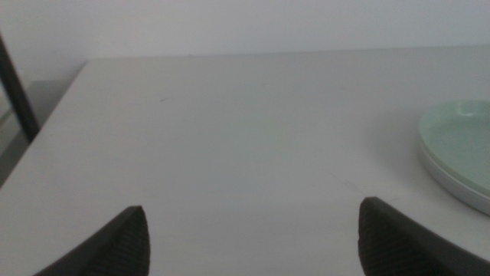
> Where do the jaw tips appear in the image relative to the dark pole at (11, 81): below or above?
Below.
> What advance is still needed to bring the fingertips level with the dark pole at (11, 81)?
~11.1 in.
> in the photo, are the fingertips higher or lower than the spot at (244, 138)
Lower.
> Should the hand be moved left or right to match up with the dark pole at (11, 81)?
Left.
